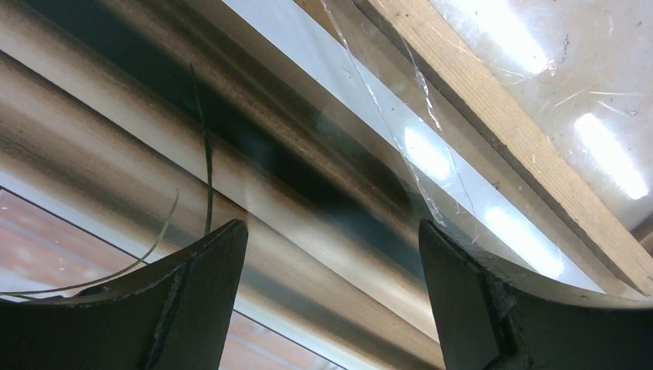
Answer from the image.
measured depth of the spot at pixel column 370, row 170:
15.0 centimetres.
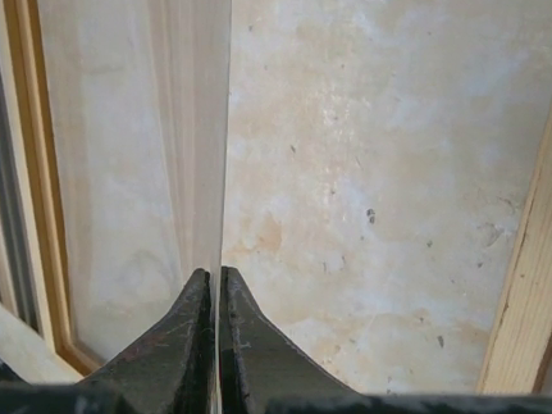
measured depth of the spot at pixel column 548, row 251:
16.9 centimetres.
